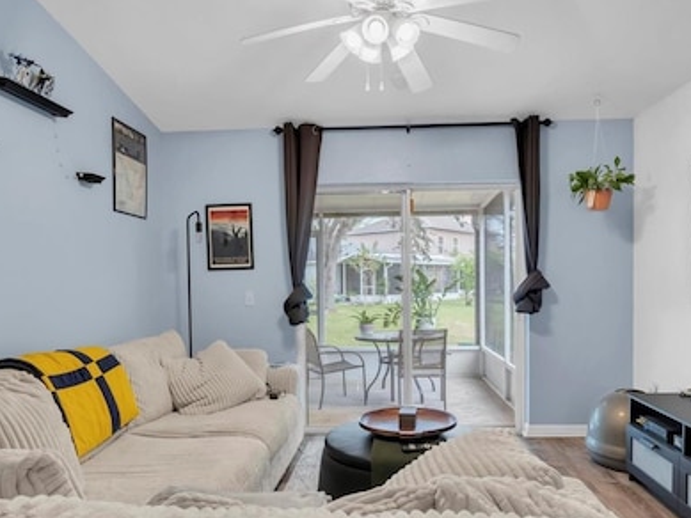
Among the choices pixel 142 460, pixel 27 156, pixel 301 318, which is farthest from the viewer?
pixel 301 318

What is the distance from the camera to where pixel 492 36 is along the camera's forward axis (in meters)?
2.54

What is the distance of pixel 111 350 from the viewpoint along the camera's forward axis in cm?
314

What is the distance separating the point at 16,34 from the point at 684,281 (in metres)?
4.19

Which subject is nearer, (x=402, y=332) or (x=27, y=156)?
(x=27, y=156)

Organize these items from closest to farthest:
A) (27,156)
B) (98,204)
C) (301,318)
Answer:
(27,156)
(98,204)
(301,318)

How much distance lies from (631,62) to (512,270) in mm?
1834

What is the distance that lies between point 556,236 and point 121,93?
3.41 metres

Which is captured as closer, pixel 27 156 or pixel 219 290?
pixel 27 156

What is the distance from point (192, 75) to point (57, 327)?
1.90 m

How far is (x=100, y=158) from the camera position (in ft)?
12.0

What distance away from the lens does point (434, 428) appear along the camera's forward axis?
8.84 feet

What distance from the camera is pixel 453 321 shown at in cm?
516

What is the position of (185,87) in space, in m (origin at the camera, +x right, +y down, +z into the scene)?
(-1.12, -1.19, 4.02)

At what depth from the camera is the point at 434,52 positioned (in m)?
3.61

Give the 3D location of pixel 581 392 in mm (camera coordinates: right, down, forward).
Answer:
(1912, 1089, 4310)

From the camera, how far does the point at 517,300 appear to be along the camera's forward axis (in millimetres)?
4320

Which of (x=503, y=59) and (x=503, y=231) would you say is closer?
(x=503, y=59)

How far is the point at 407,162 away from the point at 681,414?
2647mm

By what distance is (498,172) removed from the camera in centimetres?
444

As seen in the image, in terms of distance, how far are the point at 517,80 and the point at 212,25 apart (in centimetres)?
203

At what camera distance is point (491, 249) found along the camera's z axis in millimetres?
5432

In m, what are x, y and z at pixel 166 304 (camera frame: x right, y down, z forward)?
(-1.48, 0.39, 4.57)
